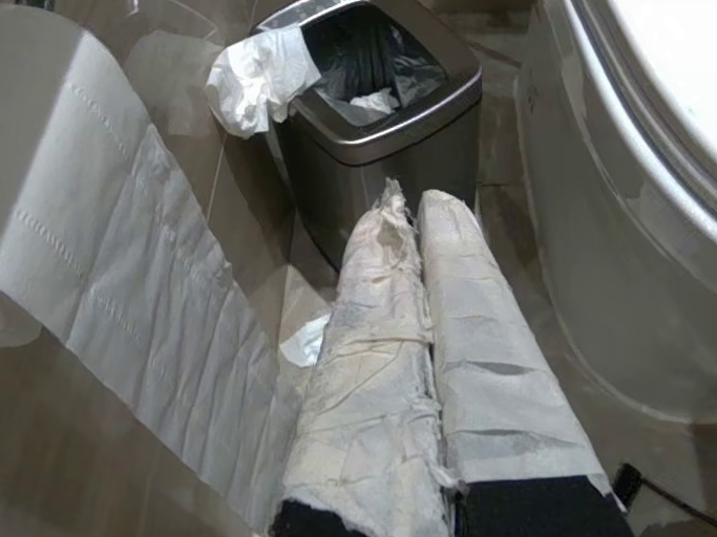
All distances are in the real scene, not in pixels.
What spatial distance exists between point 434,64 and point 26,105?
522mm

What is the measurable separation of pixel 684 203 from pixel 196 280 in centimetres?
28.2

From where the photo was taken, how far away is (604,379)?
75.5cm

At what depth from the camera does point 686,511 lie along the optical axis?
67.5 cm

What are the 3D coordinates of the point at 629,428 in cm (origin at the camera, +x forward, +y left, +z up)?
(72.4, -28.4, -16.9)

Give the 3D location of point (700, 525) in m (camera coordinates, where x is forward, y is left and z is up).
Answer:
(0.667, -0.331, -0.250)

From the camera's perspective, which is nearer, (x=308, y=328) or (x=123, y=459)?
(x=123, y=459)

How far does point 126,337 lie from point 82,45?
0.108m

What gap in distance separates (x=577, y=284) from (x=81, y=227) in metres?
0.574

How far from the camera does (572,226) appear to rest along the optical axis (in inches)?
26.48

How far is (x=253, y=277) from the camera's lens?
0.764 metres

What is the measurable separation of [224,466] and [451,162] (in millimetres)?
427

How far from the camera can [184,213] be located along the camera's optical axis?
0.995 ft

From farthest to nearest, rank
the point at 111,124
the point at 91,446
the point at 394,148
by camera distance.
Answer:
the point at 394,148, the point at 91,446, the point at 111,124

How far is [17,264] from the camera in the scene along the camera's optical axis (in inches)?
7.82

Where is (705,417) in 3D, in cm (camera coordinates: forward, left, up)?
(71.1, -35.9, -15.5)

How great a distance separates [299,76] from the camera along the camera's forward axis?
63.9 centimetres

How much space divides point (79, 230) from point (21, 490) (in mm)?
198

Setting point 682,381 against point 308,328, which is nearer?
point 682,381

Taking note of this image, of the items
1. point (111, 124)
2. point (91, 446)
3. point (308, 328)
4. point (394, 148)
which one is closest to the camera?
point (111, 124)

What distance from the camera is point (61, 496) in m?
0.392

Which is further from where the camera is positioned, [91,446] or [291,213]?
[291,213]

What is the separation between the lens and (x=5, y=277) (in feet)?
0.635
